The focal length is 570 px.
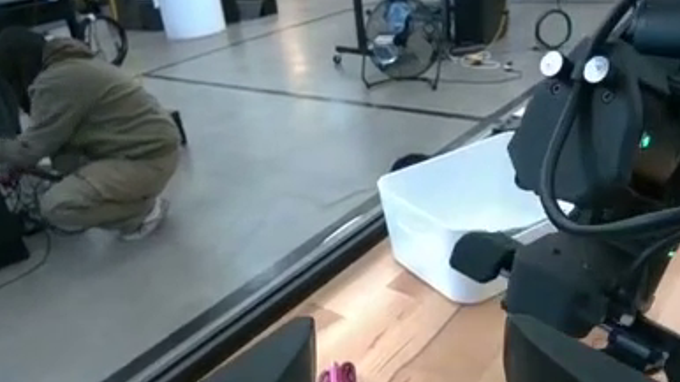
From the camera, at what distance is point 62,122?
6.546ft

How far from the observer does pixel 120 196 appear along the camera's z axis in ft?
6.987

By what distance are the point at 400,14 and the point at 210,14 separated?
1.825 metres

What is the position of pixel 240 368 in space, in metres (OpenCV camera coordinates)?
(-0.014, 0.025, 0.079)

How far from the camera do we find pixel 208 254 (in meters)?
2.237

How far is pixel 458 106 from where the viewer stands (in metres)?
3.397

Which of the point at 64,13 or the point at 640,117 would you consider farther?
the point at 64,13

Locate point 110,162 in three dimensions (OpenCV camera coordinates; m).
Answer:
(-0.832, -0.099, 2.104)

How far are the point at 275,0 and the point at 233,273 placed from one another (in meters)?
4.118

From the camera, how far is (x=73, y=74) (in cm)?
199.0

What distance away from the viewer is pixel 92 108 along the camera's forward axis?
2.022 m

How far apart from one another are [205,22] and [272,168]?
255.6 centimetres

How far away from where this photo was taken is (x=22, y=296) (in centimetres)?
215.3

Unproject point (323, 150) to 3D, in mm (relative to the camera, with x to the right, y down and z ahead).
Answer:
(-86, -208, 3048)

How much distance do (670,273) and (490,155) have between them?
21.0 centimetres

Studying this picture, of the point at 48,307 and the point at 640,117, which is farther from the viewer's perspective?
the point at 48,307

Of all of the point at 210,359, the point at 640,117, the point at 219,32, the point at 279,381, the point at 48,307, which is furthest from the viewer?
the point at 219,32

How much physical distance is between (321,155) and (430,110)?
80.2cm

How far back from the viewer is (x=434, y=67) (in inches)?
159.73

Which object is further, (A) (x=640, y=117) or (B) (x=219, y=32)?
(B) (x=219, y=32)

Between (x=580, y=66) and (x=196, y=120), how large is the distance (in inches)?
142.23

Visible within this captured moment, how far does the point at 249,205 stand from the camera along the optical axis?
2.592 metres

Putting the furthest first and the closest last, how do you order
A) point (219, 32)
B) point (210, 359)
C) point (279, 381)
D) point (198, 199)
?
point (219, 32) → point (198, 199) → point (210, 359) → point (279, 381)
